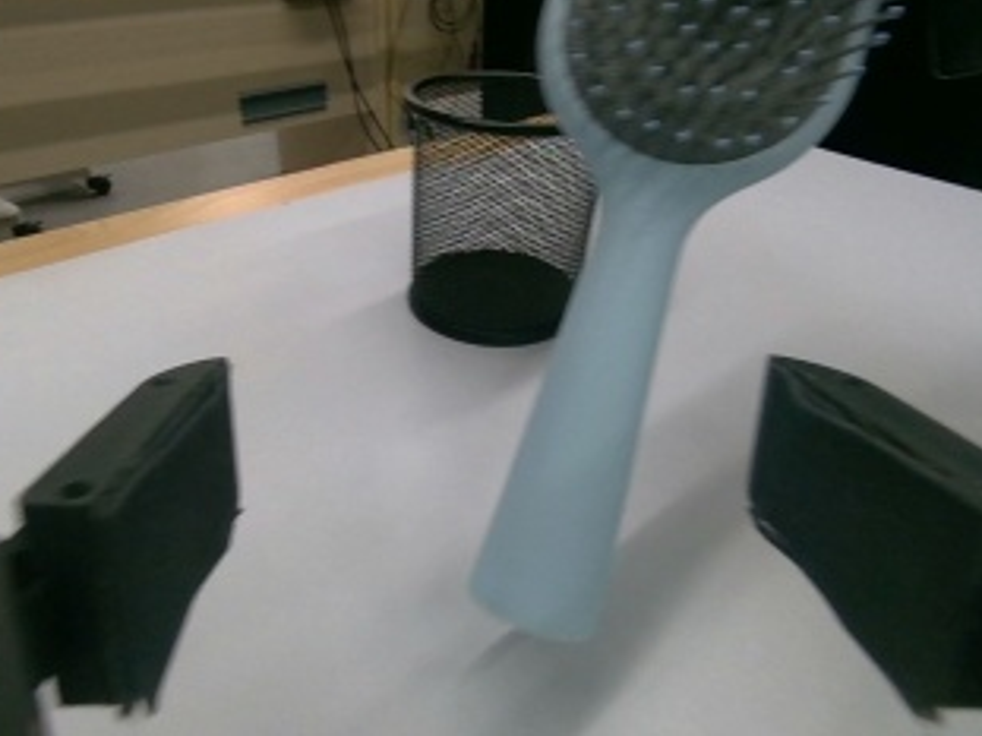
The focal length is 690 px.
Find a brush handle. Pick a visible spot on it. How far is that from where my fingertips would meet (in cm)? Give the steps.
Where the fingertips would meet: pixel (479, 402), depth ≈ 11.4 cm
Brush handle: pixel (547, 554), depth ≈ 14.9 cm
Forward = object depth - fingertip depth = 14.9 - 11.4 = 3.5 cm
Right of the fingertips ≈ 1.8 cm
Down from the fingertips ≈ 3.5 cm
Distance = sqrt(forward^2 + right^2 + down^2) = sqrt(3.5^2 + 1.8^2 + 3.5^2) = 5.3 cm
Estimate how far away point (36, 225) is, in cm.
172.5
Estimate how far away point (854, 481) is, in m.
0.074
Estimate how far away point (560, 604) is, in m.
0.148
